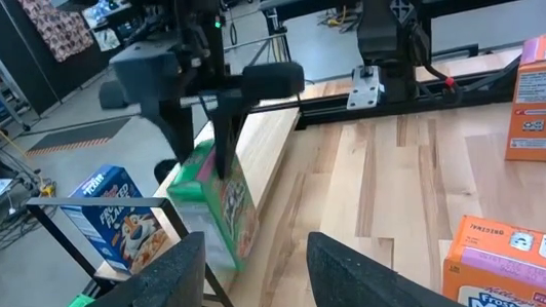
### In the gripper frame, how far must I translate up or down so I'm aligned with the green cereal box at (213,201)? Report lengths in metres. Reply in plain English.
In the gripper's frame, the vertical correction needed to align with the green cereal box at (213,201) is 0.060 m down.

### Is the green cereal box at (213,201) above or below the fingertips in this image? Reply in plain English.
The green cereal box at (213,201) appears above the fingertips in the image.

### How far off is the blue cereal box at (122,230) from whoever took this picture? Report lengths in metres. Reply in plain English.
The camera is separated from the blue cereal box at (122,230) by 0.387 m.

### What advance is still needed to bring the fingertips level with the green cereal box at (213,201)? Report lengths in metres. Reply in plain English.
Depth-wise, along the approach, the green cereal box at (213,201) lies in front of the fingers by 0.183 m.

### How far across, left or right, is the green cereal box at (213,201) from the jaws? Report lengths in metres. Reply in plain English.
The lateral shift required before the jaws line up with the green cereal box at (213,201) is 0.022 m left.

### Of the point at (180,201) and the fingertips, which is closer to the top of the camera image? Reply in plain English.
The point at (180,201) is closer to the top edge than the fingertips.

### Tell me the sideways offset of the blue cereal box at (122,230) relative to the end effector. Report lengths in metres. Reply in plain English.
Lining my fingers up with the blue cereal box at (122,230) takes a sideways move of 0.132 m left.

